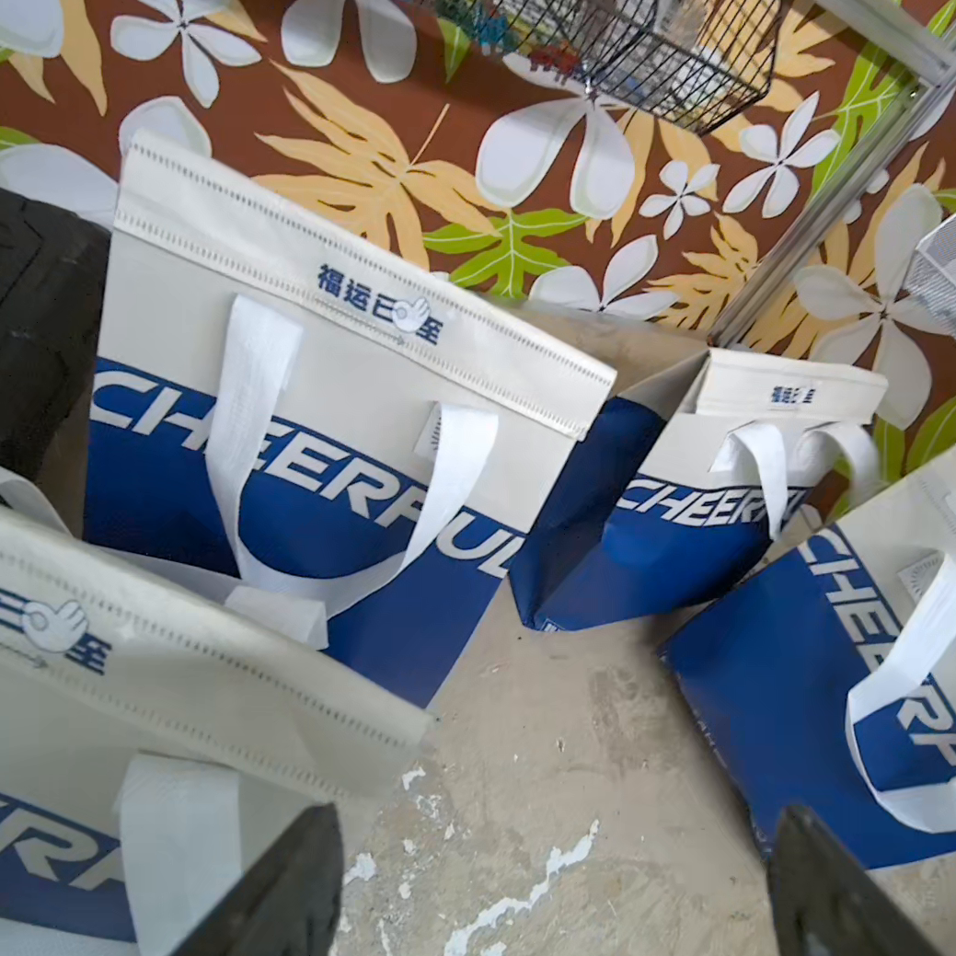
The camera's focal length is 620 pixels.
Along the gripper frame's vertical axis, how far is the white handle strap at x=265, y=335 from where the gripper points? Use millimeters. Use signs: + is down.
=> -31
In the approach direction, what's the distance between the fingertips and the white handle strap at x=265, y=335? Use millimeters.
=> 177
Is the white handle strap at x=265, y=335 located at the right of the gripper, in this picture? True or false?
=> false
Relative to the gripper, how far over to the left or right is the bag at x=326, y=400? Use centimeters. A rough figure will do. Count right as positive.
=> -10
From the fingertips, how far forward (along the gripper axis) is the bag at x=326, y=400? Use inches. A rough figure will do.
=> 8
